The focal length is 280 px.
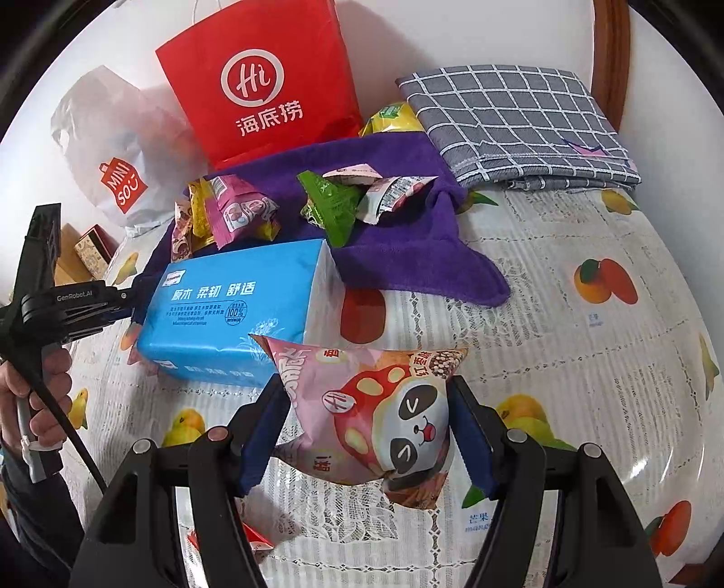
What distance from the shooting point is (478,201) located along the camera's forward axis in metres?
0.254

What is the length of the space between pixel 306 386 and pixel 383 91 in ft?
1.485

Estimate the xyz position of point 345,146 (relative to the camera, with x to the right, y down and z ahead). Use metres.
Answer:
(-0.029, -0.206, 0.312)

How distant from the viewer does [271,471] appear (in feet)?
0.507

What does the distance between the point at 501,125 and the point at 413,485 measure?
38.3cm

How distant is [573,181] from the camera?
0.243m

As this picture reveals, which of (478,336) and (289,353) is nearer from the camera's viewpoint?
(289,353)

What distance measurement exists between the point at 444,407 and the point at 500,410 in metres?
0.082

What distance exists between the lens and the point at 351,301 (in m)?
0.216

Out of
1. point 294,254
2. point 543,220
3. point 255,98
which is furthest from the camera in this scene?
point 255,98

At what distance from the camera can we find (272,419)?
0.090 m

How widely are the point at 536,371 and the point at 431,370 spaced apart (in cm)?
10.6

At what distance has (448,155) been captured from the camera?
25.5 centimetres

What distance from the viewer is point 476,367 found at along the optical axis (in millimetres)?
172

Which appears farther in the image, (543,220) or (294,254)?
(543,220)

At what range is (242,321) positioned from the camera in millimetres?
149

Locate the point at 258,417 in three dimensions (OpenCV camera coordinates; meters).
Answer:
(-0.036, 0.036, 0.083)
